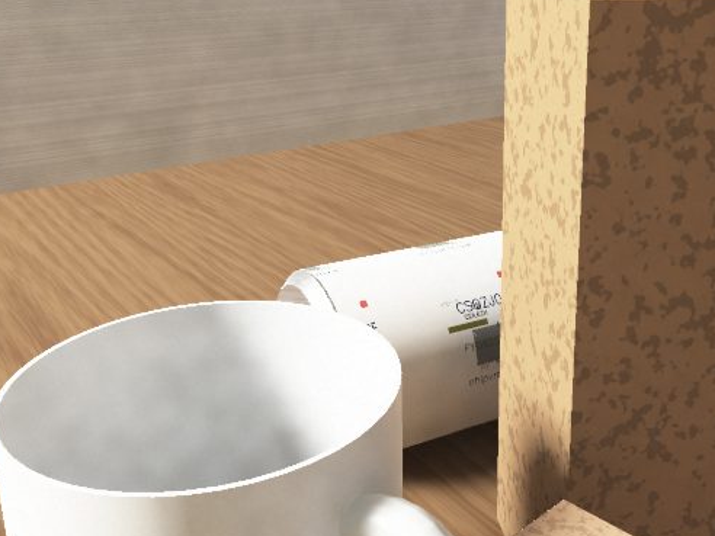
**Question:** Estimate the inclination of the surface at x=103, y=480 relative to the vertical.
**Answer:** 0 deg

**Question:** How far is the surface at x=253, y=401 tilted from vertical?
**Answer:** 0 deg

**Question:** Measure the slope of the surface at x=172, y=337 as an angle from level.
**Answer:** 90 deg

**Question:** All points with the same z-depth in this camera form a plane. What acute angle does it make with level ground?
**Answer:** 69 deg

